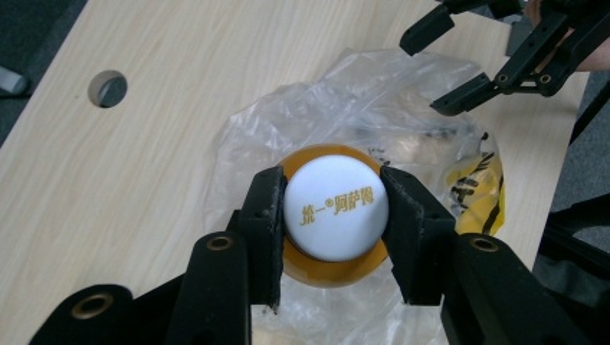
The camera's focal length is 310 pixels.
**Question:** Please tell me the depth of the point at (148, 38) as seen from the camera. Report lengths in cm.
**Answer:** I'd estimate 38.2cm.

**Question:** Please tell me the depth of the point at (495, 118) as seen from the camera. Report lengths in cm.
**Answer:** I'd estimate 34.3cm.

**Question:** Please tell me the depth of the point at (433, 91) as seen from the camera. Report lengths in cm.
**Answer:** I'd estimate 30.5cm.

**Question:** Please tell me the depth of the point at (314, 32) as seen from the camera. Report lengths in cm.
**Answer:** I'd estimate 37.2cm.

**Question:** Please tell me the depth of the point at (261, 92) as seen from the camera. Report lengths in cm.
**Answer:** I'd estimate 36.2cm.

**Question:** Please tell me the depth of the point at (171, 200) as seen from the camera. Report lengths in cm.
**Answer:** I'd estimate 34.6cm.

